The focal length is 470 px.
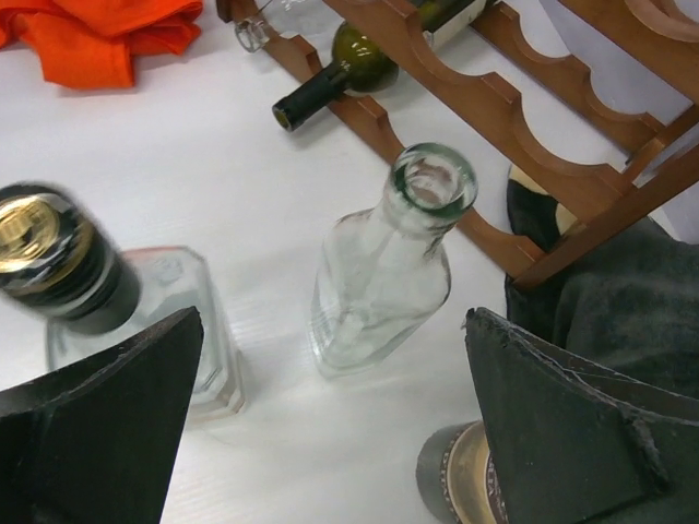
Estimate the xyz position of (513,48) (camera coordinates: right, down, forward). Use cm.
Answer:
(18.0, -23.4, 52.0)

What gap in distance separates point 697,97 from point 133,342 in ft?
0.855

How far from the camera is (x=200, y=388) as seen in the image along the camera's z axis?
7.68 inches

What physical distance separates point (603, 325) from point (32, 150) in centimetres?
49.4

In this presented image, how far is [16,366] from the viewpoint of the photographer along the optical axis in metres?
0.353

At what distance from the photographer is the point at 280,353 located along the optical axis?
0.383 meters

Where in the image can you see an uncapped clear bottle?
(384,266)

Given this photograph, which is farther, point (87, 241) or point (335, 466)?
point (335, 466)

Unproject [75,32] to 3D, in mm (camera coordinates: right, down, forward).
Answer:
(-256, -215, 432)

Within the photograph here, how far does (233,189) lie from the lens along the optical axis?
43.2cm

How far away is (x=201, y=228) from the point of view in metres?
0.414

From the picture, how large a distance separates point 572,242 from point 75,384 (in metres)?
0.333

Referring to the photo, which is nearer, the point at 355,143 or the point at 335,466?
the point at 335,466

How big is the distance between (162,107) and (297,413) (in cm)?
31.7

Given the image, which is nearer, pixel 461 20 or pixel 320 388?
pixel 320 388

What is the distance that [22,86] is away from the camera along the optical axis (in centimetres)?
44.5

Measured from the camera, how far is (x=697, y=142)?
0.780ft

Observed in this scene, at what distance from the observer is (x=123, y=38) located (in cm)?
43.8
